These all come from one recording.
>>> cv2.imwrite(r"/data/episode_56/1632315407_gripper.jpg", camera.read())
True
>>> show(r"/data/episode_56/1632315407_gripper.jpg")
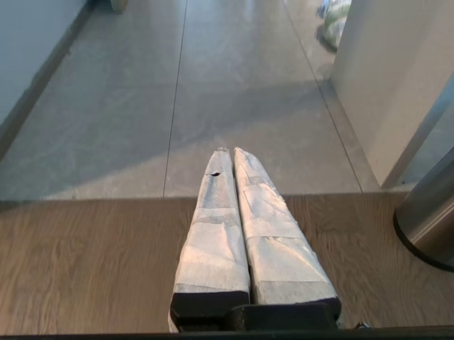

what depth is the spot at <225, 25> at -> 69.9 in
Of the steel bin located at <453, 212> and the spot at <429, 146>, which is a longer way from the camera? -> The spot at <429, 146>
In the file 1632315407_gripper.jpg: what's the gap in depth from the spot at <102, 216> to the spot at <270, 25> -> 34.3 in
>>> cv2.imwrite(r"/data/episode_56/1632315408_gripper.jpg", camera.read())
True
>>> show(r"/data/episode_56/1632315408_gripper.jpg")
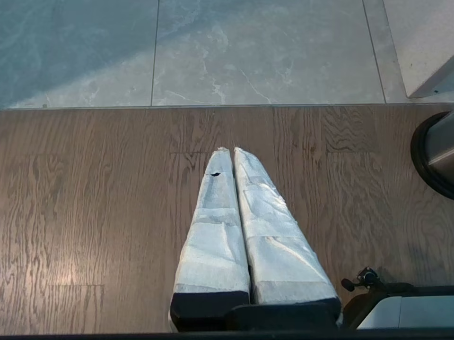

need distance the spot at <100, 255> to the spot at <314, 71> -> 28.7 in
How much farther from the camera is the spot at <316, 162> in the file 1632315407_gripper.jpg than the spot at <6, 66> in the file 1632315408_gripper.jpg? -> 8.8 in
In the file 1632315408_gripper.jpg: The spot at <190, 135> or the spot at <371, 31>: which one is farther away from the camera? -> The spot at <371, 31>
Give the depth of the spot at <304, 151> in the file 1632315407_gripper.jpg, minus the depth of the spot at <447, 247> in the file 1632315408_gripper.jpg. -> 14.8 in
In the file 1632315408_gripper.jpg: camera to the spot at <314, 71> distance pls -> 34.0 in
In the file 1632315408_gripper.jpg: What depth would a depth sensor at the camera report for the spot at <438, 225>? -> 28.7 in
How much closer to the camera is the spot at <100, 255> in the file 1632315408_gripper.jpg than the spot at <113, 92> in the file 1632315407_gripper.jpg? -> 26.1 in
